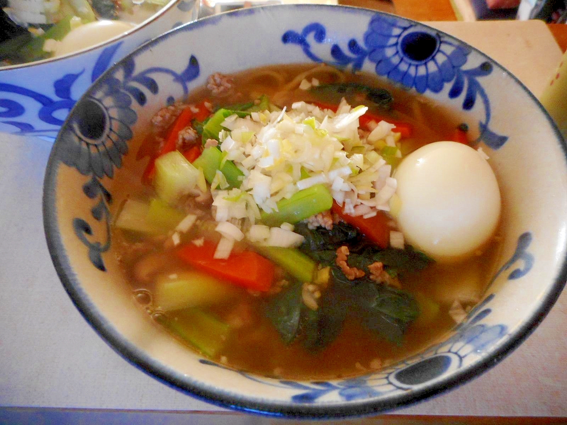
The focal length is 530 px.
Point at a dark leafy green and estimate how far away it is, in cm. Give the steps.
Pixel: (354, 93)
Endpoints: (310, 88), (393, 98)
Size in pixels = √((393 - 310)² + (98 - 88)²) = 84 px
Real size ≈ 4.3 cm
Depth = focal length · real size / size in pixels = 530 · 4.3 / 84 = 27.1 cm
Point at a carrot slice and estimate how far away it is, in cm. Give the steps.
Pixel: (231, 266)
Endpoints: (177, 250), (272, 277)
Size in pixels = √((272 - 177)² + (277 - 250)²) = 99 px
Real size ≈ 4.0 cm
Depth = focal length · real size / size in pixels = 530 · 4.0 / 99 = 21.4 cm
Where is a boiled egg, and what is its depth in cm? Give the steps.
Pixel: (447, 199)
Endpoints: (437, 141), (456, 258)
Size in pixels = √((456 - 437)² + (258 - 141)²) = 119 px
Real size ≈ 4.8 cm
Depth = focal length · real size / size in pixels = 530 · 4.8 / 119 = 21.4 cm
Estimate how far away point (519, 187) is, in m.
0.214
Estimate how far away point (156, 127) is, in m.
0.248
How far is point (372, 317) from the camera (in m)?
0.211
